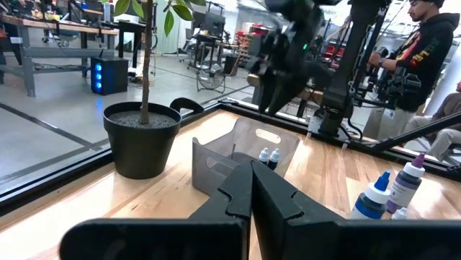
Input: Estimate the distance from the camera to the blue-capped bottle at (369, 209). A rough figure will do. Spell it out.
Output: Thirty-one centimetres.
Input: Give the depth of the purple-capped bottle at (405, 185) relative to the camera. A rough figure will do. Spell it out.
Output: Forty-one centimetres.
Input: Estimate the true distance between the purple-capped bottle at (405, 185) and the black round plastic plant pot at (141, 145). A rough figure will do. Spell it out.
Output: Forty-five centimetres.
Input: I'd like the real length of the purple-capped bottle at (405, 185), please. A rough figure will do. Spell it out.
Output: Twelve centimetres.
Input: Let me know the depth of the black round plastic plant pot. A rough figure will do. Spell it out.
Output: Thirty-four centimetres.
